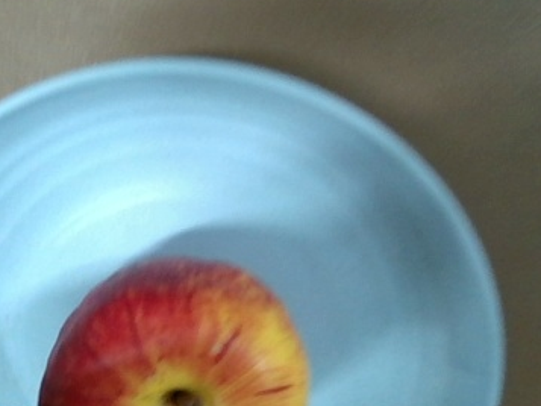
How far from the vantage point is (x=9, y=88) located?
0.179 meters

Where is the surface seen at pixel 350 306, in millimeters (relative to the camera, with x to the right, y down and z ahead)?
(26, 34, 194)

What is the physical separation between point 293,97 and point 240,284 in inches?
2.09

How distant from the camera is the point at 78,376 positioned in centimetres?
13.6

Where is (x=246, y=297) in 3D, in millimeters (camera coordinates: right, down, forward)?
(-6, 24, 148)

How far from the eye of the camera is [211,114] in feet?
0.562

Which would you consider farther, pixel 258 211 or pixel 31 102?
pixel 258 211

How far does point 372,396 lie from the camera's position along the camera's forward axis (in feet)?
0.659

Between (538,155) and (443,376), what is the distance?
78 mm

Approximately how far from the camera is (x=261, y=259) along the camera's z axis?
7.51 inches

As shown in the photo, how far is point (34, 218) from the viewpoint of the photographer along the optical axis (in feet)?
0.599

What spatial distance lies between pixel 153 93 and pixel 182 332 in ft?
0.227

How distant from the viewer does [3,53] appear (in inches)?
6.96

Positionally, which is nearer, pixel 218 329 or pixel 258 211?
pixel 218 329

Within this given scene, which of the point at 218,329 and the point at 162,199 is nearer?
the point at 218,329

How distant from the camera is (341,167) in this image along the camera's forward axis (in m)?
0.177

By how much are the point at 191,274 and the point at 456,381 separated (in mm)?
99
